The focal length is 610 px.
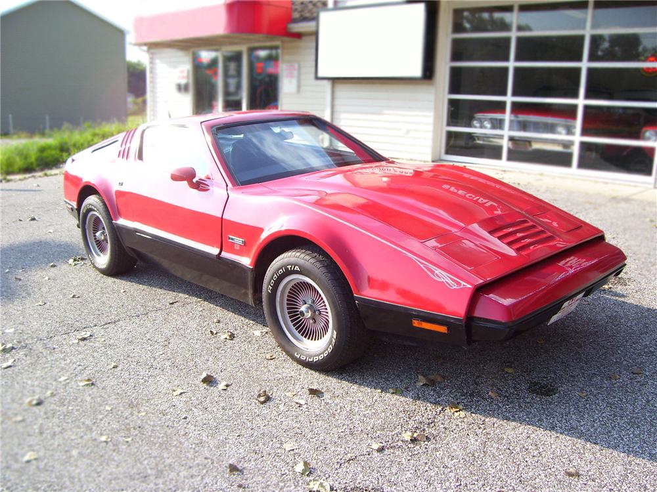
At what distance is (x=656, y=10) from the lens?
9.69 metres

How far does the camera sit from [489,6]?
451 inches

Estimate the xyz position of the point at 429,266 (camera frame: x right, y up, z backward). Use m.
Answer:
(0.52, -0.11, -3.15)

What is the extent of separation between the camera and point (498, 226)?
3.66 m

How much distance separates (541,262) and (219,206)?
211 centimetres

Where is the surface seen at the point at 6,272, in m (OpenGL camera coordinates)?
(-2.97, -0.25, -5.63)

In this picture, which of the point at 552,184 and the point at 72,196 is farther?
the point at 552,184

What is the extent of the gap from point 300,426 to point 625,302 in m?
3.05

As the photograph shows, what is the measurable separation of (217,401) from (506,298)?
1.65 m

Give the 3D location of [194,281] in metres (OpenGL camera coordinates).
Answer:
(-0.99, -0.26, -4.52)

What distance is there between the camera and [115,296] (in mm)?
5051

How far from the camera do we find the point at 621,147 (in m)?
10.3

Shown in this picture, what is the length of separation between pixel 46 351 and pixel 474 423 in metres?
2.68

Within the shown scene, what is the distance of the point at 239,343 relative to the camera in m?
4.13

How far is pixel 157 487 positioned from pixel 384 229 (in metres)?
1.71

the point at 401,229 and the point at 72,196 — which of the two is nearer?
the point at 401,229

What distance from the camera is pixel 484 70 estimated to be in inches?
464

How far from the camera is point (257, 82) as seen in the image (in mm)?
16219

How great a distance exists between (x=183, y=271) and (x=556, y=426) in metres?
2.78

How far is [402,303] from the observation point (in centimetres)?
321

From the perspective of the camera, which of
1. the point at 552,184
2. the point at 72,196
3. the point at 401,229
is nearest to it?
the point at 401,229

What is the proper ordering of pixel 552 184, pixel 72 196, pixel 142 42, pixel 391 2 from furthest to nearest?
pixel 142 42 > pixel 391 2 > pixel 552 184 > pixel 72 196

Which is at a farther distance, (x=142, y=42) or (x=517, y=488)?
(x=142, y=42)
